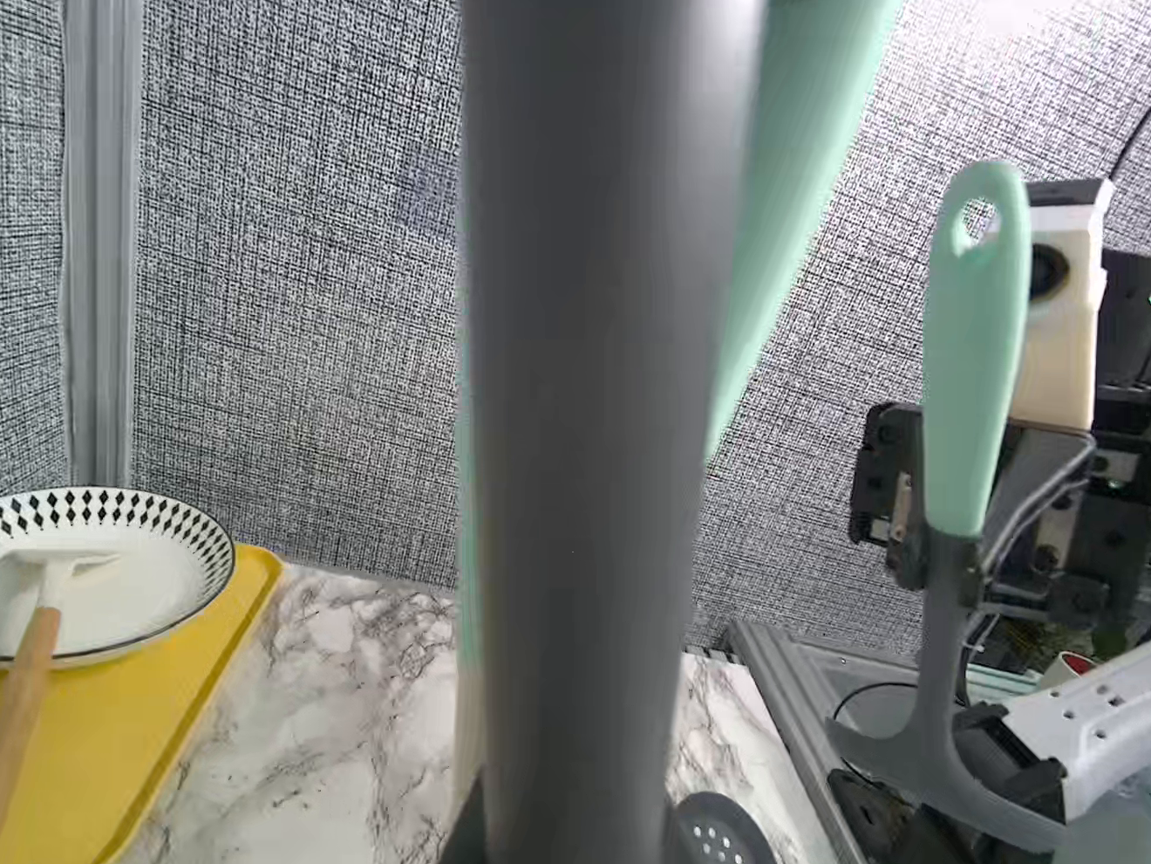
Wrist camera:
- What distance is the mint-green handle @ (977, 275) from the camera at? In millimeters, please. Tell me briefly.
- Measured from the camera, the mint-green handle @ (977, 275) is 136 mm away.
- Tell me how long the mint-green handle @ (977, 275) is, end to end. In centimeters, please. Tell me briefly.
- The physical length of the mint-green handle @ (977, 275) comes to roughly 9.2 cm.
